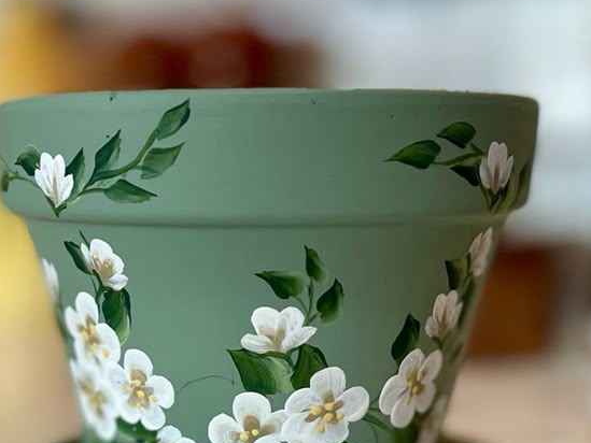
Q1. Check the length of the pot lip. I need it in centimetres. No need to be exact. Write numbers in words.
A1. Fourteen centimetres.

